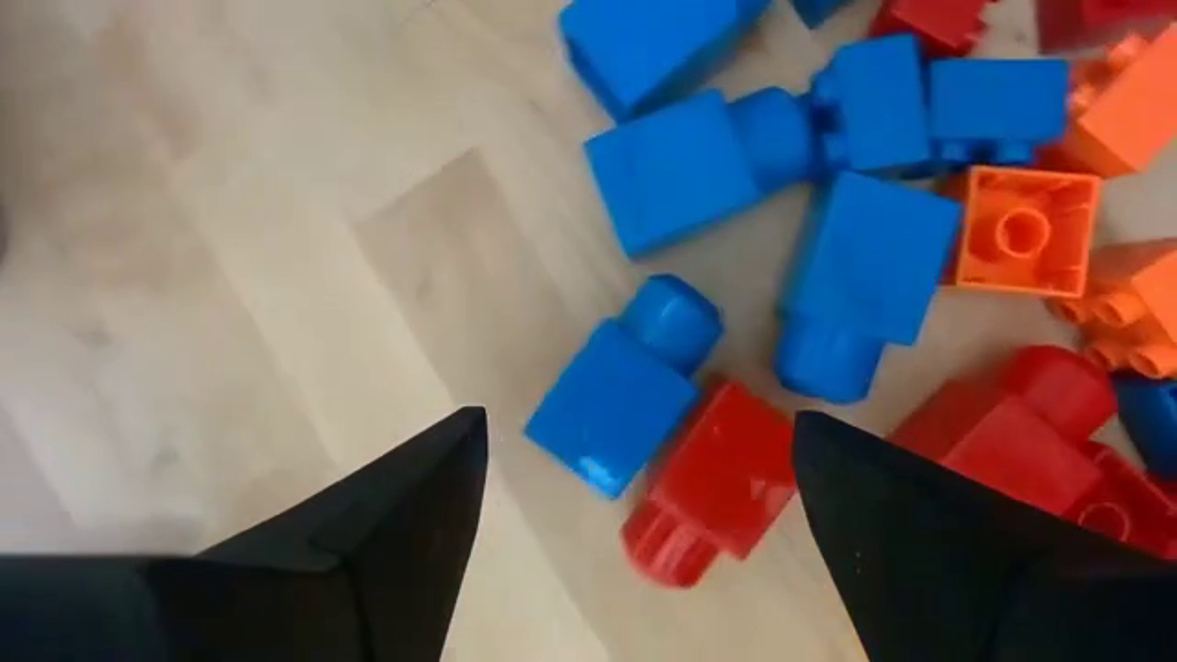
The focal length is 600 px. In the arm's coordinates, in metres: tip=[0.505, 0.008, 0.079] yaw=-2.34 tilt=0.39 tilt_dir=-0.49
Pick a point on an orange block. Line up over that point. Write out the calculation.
Orange block: at (1023, 249)
Going straight down, the gripper lands at: (653, 412)
Offset right in the picture ≈ 0.101 m
Offset up in the picture ≈ 0.045 m
Picture right, in the arm's axes = (cos(yaw), sin(yaw)) = (cos(-2.34), sin(-2.34)) = (-0.696, -0.718)
Picture up, in the arm's axes = (-sin(yaw), cos(yaw)) = (0.718, -0.696)
Move = offset right * picture right + offset up * picture up = 0.101 * (-0.696, -0.718) + 0.045 * (0.718, -0.696) = (-0.038, -0.104) m
New position = tip + move = (0.505, 0.008) + (-0.038, -0.104) = (0.467, -0.096) m
Distance to move = sqrt((-0.038)^2 + (-0.104)^2) = 0.111 m
Already lined up (within 0.02 m)? 0.111 >= 0.02, so no
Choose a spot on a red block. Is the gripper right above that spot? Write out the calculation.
Red block: at (721, 484)
Going straight down, the gripper lands at: (653, 412)
Offset right in the picture ≈ 0.019 m
Offset up in the picture ≈ -0.019 m
Picture right, in the arm's axes = (cos(yaw), sin(yaw)) = (cos(-2.34), sin(-2.34)) = (-0.696, -0.718)
Picture up, in the arm's axes = (-sin(yaw), cos(yaw)) = (0.718, -0.696)
Move = offset right * picture right + offset up * picture up = 0.019 * (-0.696, -0.718) + (-0.019) * (0.718, -0.696) = (-0.027, 0.000) m
New position = tip + move = (0.505, 0.008) + (-0.027, 0.000) = (0.478, 0.008) m
Distance to move = sqrt((-0.027)^2 + 0.000^2) = 0.027 m
Lined up (within 0.02 m)? 0.027 >= 0.02, so no
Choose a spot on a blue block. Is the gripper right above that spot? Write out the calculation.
Blue block: at (1146, 396)
Going straight down, the gripper lands at: (653, 412)
Offset right in the picture ≈ 0.137 m
Offset up in the picture ≈ 0.004 m
Picture right, in the arm's axes = (cos(yaw), sin(yaw)) = (cos(-2.34), sin(-2.34)) = (-0.696, -0.718)
Picture up, in the arm's axes = (-sin(yaw), cos(yaw)) = (0.718, -0.696)
Move = offset right * picture right + offset up * picture up = 0.137 * (-0.696, -0.718) + 0.004 * (0.718, -0.696) = (-0.092, -0.101) m
New position = tip + move = (0.505, 0.008) + (-0.092, -0.101) = (0.413, -0.093) m
Distance to move = sqrt((-0.092)^2 + (-0.101)^2) = 0.137 m
Lined up (within 0.02 m)? 0.137 >= 0.02, so no
